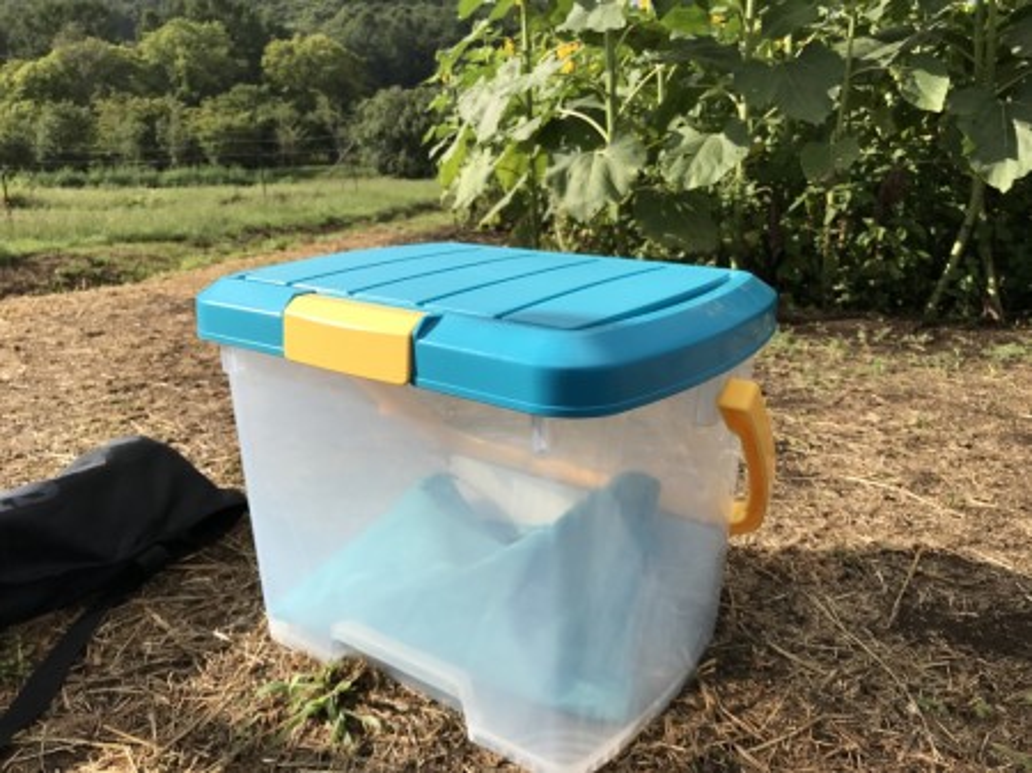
Query: Where along the depth axis is the small weed at column 322, row 703, counting from the camera? Roughly is fine.
Result: About 1.02 m.
Query: So is the teal plastic lid at column 524, row 322 further from the camera than 1.9 m, would you say? Write 1 for yes and 0 for no.
Result: 0
Query: Estimate the camera's range to the spot at pixel column 248, row 425. Roughly is fine.
Result: About 1.02 m.
Query: How far off is the spot at pixel column 361, row 634 from whoever took this picture? Roughly is fine.
Result: About 1.03 m.
